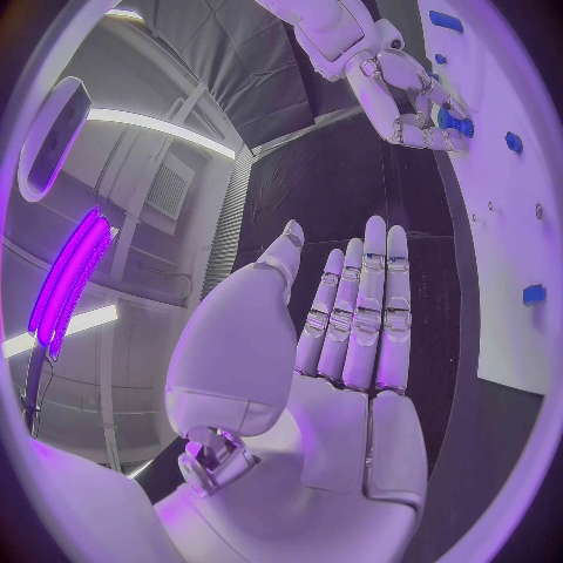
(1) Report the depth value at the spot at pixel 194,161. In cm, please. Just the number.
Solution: 163.4
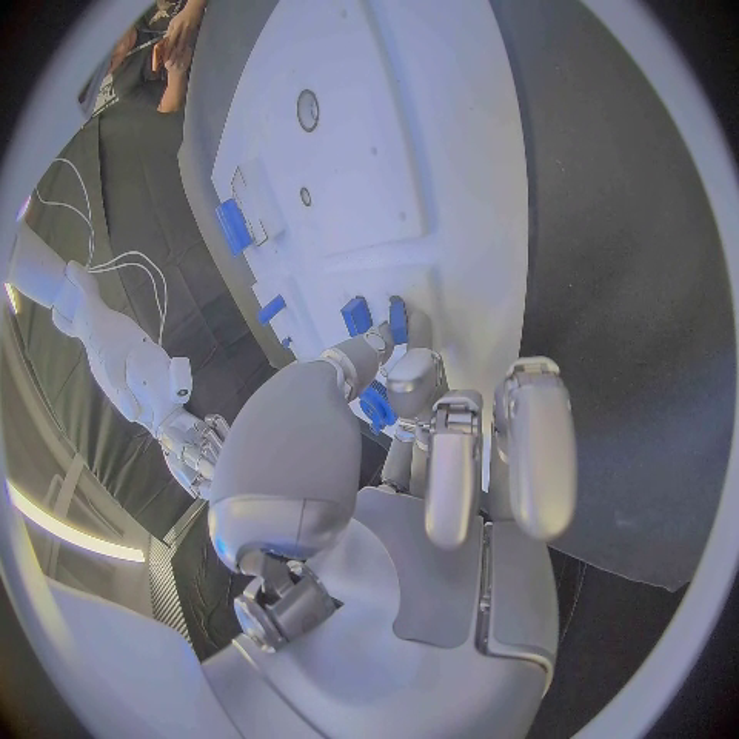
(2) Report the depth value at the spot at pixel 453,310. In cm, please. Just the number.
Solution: 11.7
